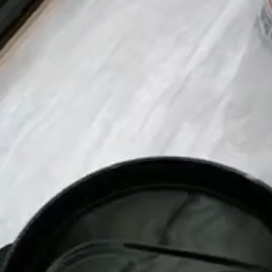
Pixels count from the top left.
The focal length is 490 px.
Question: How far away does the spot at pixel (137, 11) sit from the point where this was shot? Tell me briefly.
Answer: Somewhere near 33.7cm.

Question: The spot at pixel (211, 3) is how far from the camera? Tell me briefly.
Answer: It's about 33.9cm away.

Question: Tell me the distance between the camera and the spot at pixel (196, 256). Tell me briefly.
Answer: Around 7.1cm.

